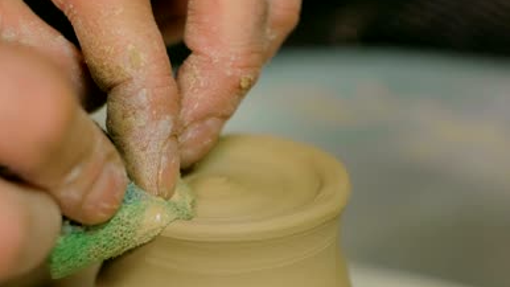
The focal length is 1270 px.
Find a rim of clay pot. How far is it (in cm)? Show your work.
Pixel: (276, 217)
Opposite edges: (163, 232), (346, 172)
Apparent span = √((346 − 163)² + (232 − 172)²) = 193 px
Physical span ≈ 5.0 cm
Distance = focal length × physical span / apparent span = 1270 × 5.0 / 193 = 32.9 cm
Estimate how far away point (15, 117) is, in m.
0.270
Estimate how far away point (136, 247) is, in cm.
32.6
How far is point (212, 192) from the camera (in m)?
0.339
